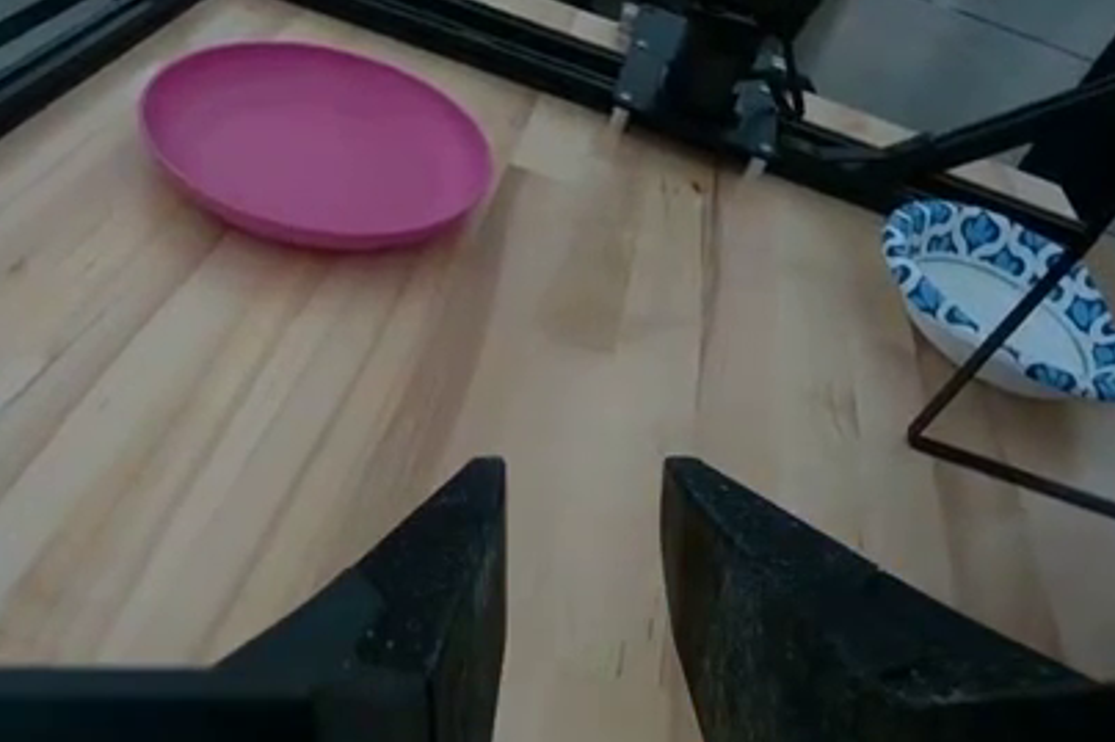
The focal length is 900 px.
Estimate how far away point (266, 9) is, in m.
0.646
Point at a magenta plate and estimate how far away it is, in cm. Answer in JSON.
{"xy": [329, 153], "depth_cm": 52.9}
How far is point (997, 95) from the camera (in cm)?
356.1
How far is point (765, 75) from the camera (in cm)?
66.6
